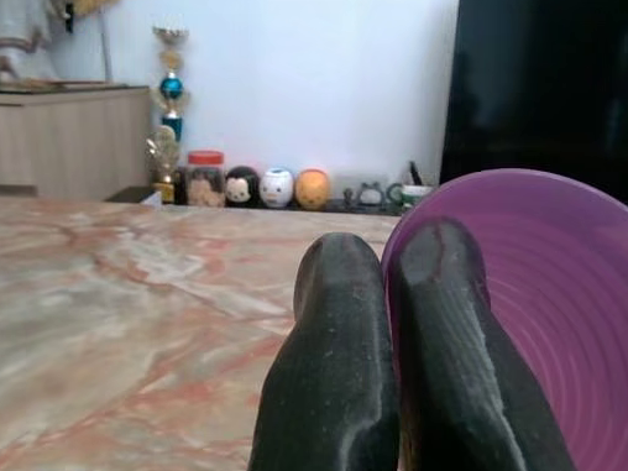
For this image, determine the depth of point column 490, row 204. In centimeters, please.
Point column 490, row 204 sits about 11.5 centimeters away.
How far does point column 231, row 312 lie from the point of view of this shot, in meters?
It's 0.493 meters away.
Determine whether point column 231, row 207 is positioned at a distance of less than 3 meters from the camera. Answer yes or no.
yes
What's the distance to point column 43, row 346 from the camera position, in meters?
0.426 meters from the camera.
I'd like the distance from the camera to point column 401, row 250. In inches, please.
Maybe 3.8 inches.
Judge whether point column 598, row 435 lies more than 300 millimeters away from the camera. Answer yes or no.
no
